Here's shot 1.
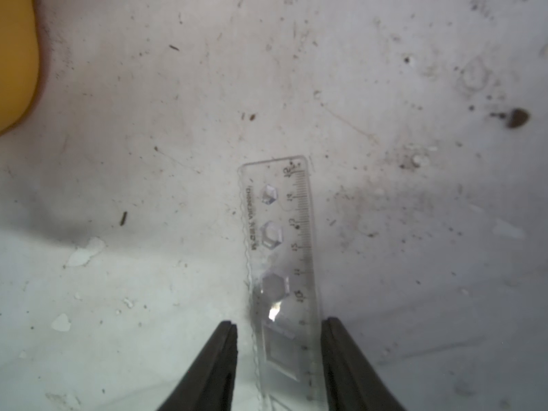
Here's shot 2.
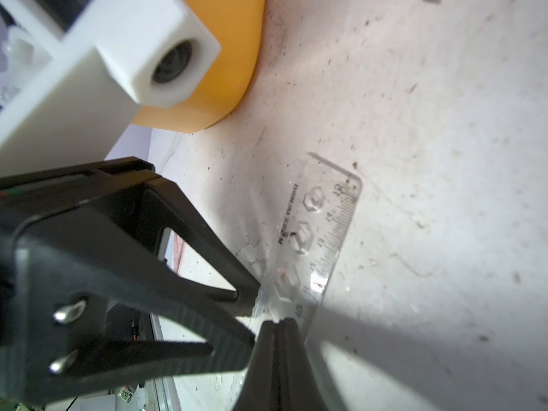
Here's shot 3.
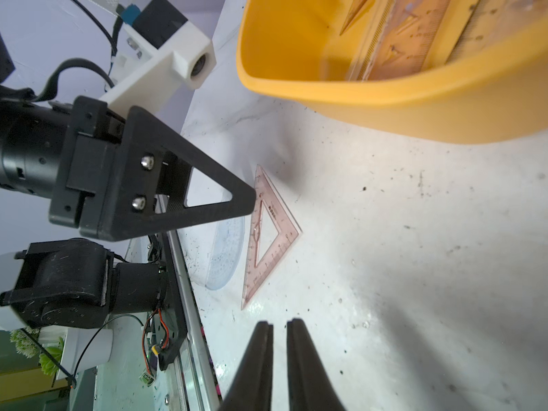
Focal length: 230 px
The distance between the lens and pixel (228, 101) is 302 millimetres.
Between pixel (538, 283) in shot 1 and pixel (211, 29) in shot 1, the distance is 163 millimetres.
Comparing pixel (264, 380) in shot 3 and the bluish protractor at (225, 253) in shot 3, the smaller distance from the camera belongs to pixel (264, 380) in shot 3.
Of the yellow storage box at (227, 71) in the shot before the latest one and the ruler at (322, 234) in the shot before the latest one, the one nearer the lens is the ruler.
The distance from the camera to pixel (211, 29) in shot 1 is 111 millimetres.
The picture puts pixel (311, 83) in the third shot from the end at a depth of 98 millimetres.
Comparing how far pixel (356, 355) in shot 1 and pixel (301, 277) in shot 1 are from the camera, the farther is pixel (301, 277) in shot 1.
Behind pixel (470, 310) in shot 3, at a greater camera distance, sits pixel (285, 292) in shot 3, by 77 millimetres.
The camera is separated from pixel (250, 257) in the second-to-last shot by 137 millimetres.
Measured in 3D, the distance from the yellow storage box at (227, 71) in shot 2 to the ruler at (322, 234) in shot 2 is 104 millimetres.
